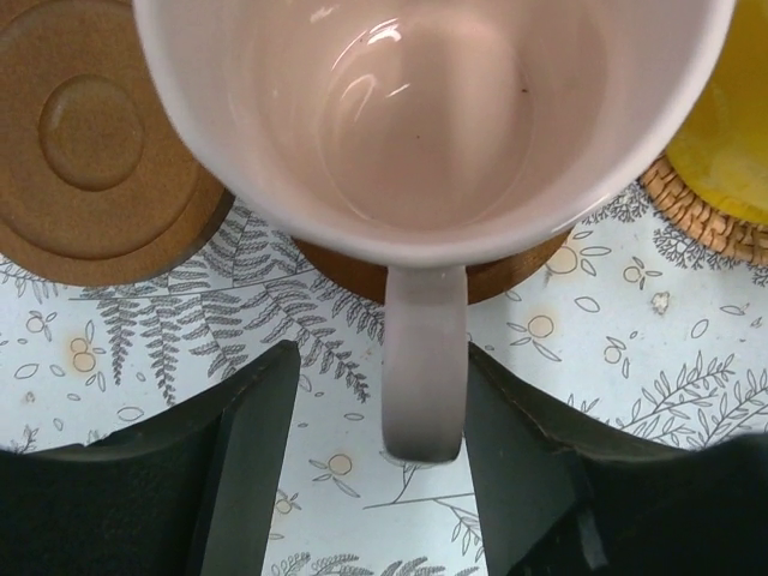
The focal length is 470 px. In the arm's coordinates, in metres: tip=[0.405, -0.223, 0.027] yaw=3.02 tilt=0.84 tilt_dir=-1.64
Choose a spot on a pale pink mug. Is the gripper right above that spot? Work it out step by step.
Pale pink mug: at (423, 138)
Going straight down, the gripper lands at: (379, 344)
Error right in the image: about 0.015 m
Error up in the image: about 0.064 m
Image right, in the arm's axes = (cos(yaw), sin(yaw)) = (cos(3.02), sin(3.02)) = (-0.993, 0.121)
Image up, in the arm's axes = (-sin(yaw), cos(yaw)) = (-0.121, -0.993)
Move = error right * image right + error up * image up = 0.015 * (-0.993, 0.121) + 0.064 * (-0.121, -0.993) = (-0.023, -0.062) m
Goal = tip + move = (0.405, -0.223) + (-0.023, -0.062) = (0.382, -0.285) m
Length of the move = sqrt((-0.023)^2 + (-0.062)^2) = 0.066 m
Lined up (within 0.02 m)? 0.066 >= 0.02, so no
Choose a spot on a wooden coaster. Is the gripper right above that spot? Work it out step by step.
Wooden coaster: at (108, 201)
Going straight down, the gripper lands at: (379, 344)
Error right in the image: about -0.095 m
Error up in the image: about 0.052 m
Image right, in the arm's axes = (cos(yaw), sin(yaw)) = (cos(3.02), sin(3.02)) = (-0.993, 0.121)
Image up, in the arm's axes = (-sin(yaw), cos(yaw)) = (-0.121, -0.993)
Move = error right * image right + error up * image up = -0.095 * (-0.993, 0.121) + 0.052 * (-0.121, -0.993) = (0.088, -0.063) m
Goal = tip + move = (0.405, -0.223) + (0.088, -0.063) = (0.493, -0.286) m
Length of the move = sqrt(0.088^2 + (-0.063)^2) = 0.108 m
Lined up (within 0.02 m)? 0.108 >= 0.02, so no
